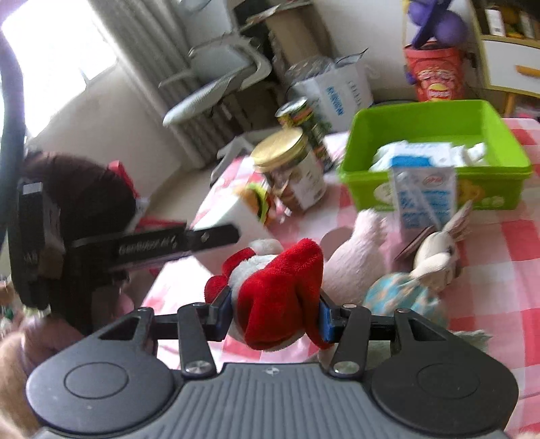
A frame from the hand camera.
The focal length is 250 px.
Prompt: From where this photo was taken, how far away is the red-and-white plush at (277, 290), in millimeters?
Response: 110

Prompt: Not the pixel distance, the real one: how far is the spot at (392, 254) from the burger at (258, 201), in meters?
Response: 0.20

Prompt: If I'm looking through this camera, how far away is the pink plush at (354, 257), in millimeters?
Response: 207

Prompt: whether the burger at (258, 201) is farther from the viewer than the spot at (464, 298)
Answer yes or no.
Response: Yes.

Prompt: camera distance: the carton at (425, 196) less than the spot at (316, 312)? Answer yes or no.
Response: No.

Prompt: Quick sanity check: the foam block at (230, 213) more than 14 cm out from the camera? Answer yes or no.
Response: Yes.

